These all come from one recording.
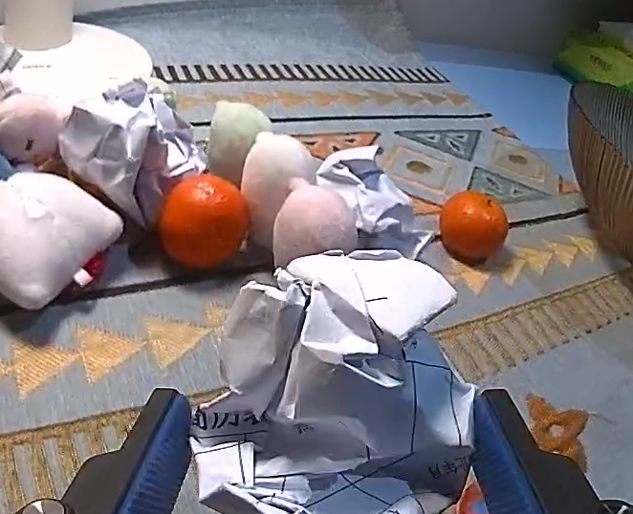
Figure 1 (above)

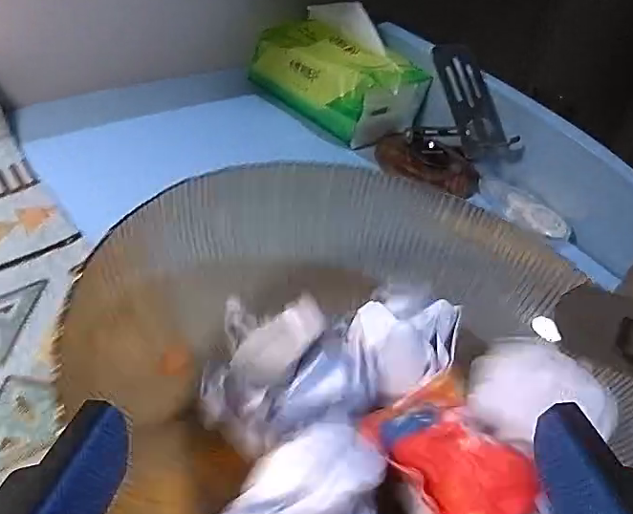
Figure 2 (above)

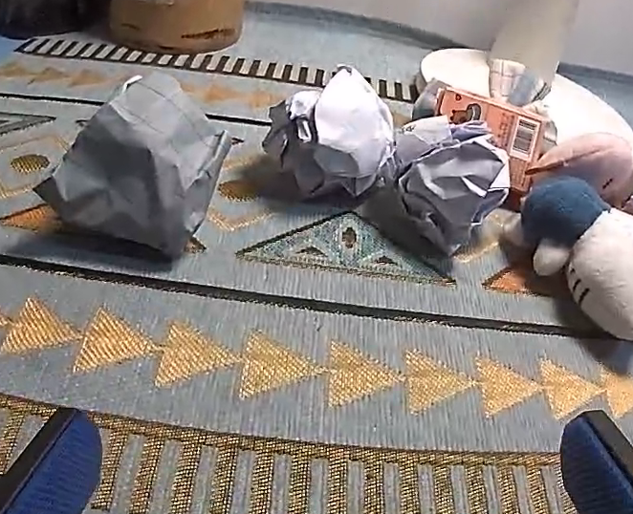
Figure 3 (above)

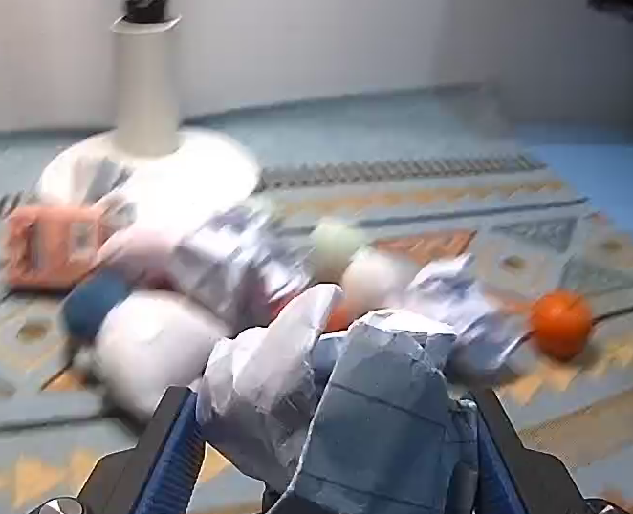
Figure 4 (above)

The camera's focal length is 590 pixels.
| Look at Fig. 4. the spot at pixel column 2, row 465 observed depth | 220 mm |
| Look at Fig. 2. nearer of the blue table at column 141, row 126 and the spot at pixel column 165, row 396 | The spot at pixel column 165, row 396 |
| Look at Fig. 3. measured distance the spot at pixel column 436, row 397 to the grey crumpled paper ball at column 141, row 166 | 129 mm |
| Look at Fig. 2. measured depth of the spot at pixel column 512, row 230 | 318 mm |
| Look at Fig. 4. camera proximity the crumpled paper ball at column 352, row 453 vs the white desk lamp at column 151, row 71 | The crumpled paper ball |
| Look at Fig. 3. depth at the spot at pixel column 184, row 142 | 208 mm |
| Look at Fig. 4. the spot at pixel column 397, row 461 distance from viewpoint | 88 mm |
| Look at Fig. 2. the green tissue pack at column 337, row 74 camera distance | 472 mm |
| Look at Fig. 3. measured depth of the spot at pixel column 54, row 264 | 205 mm |
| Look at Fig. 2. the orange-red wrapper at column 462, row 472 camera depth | 185 mm |
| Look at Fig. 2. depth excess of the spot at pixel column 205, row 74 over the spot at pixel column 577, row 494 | 430 mm |
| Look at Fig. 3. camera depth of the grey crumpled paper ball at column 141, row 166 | 199 mm |
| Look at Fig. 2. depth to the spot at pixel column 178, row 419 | 239 mm |
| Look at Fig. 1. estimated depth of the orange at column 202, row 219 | 239 mm |
